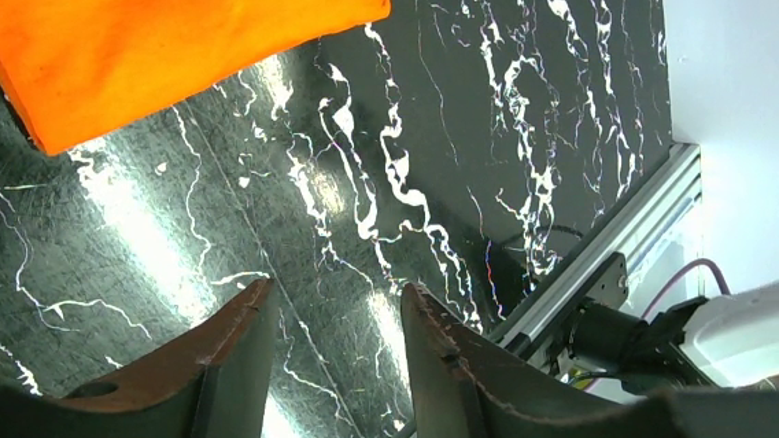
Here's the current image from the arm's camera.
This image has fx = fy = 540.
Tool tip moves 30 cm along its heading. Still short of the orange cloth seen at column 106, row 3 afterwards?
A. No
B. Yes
A
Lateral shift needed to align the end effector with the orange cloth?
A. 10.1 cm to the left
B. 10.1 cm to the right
A
